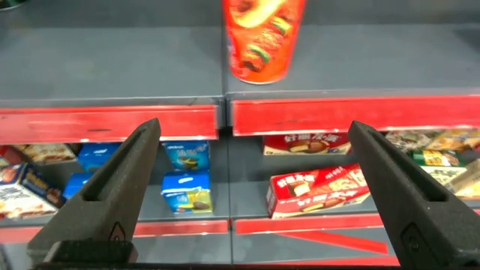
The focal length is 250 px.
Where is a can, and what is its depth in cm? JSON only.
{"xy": [264, 21], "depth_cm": 21.3}
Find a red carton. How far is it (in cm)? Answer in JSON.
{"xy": [316, 190], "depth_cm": 50.9}
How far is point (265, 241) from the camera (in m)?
0.827
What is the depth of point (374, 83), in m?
0.265
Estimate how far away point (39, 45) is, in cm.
31.3
